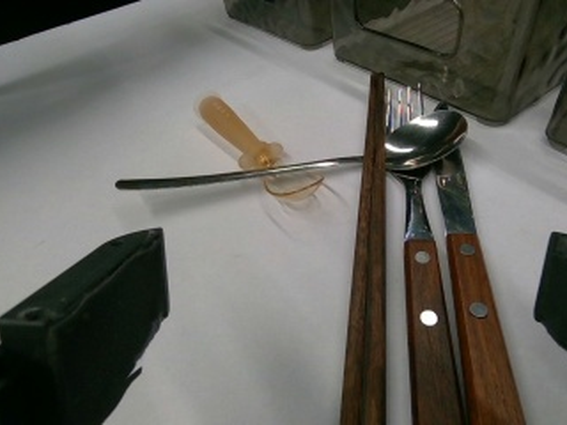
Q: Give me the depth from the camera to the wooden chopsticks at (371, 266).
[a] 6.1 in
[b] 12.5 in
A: a
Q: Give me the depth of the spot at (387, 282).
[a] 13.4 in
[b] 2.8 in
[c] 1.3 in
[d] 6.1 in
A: d
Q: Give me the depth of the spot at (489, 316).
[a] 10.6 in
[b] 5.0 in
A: b
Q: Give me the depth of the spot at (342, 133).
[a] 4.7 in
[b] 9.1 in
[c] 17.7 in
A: b
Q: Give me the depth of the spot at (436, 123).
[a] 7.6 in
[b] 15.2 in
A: a
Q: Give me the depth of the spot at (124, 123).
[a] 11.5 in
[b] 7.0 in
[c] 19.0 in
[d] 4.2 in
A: a
